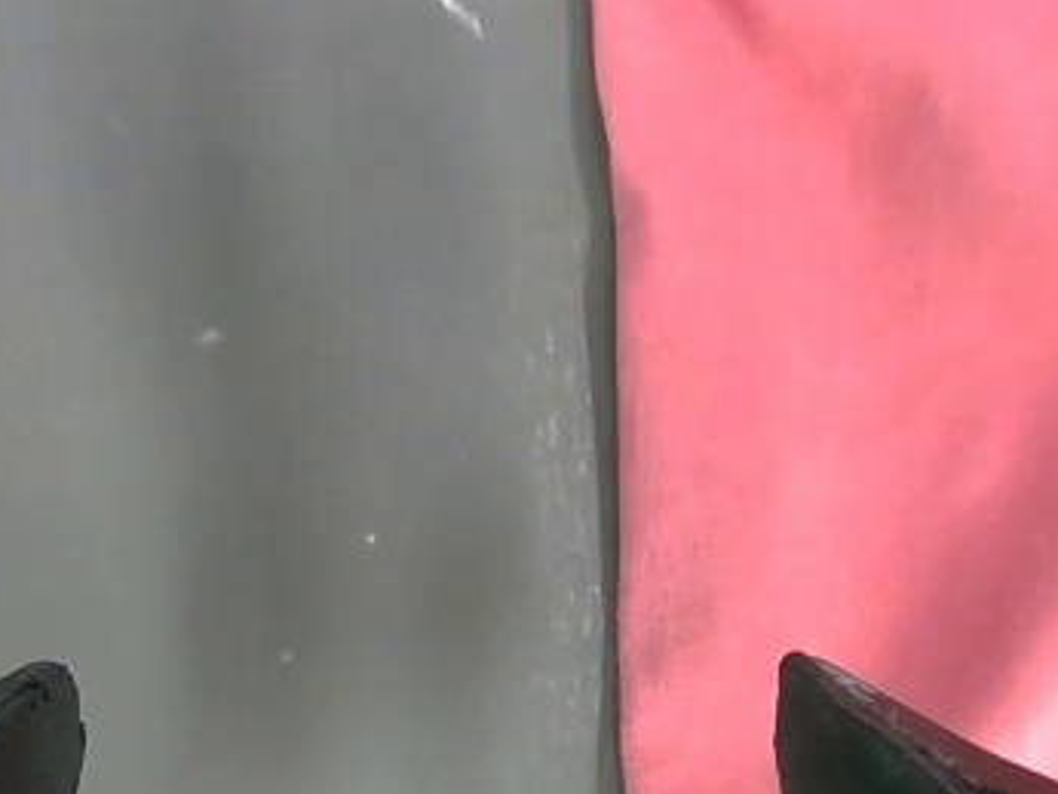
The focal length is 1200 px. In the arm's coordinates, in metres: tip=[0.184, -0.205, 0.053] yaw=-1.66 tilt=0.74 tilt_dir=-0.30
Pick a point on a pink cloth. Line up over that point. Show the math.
Pink cloth: pixel (995, 90)
Where the gripper would land: (376, 616)
Offset right in the picture ≈ 0.094 m
Offset up in the picture ≈ 0.080 m
Picture right, in the arm's axes = (cos(yaw), sin(yaw)) = (cos(-1.66), sin(-1.66)) = (-0.089, -0.996)
Picture up, in the arm's axes = (-sin(yaw), cos(yaw)) = (0.996, -0.089)
Move = offset right × picture right + offset up × picture up = 0.094 × (-0.089, -0.996) + 0.080 × (0.996, -0.089) = (0.071, -0.101) m
Goal = tip + move = (0.184, -0.205) + (0.071, -0.101) = (0.255, -0.306) m
Length of the move = √(0.071² + (-0.101)²) = 0.123 m
Lined up before moving (within 0.02 m)? 0.123 ≥ 0.02, so no
